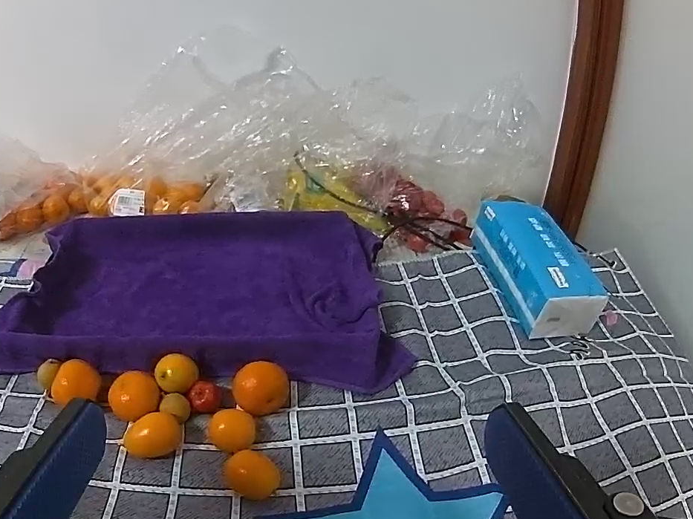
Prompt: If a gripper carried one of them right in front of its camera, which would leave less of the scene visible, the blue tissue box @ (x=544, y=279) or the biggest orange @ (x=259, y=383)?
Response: The blue tissue box

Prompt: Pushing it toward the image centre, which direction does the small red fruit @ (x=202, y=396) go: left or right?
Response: Right

